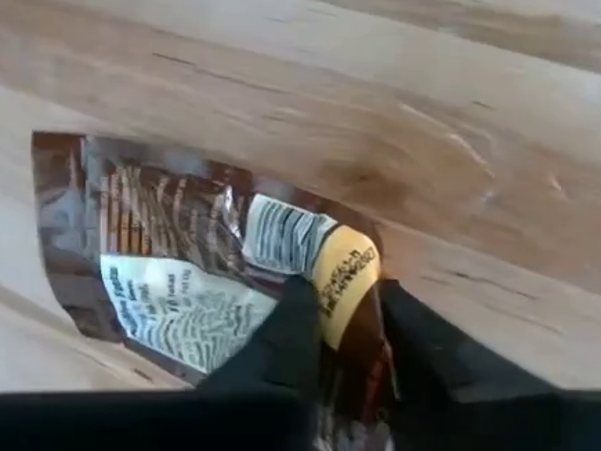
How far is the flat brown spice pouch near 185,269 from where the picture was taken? Around 12.4 cm.
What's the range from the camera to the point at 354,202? 11.4 cm or so.
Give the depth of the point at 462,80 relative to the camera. It's about 9.6 cm away.
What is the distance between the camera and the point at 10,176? I'd say 14.7 cm.
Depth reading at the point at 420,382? That's 6.9 cm.
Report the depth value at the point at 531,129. It's 9.6 cm away.
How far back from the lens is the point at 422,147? The point at 422,147 sits about 10.4 cm away.
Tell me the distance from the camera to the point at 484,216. Estimated at 10.5 cm.
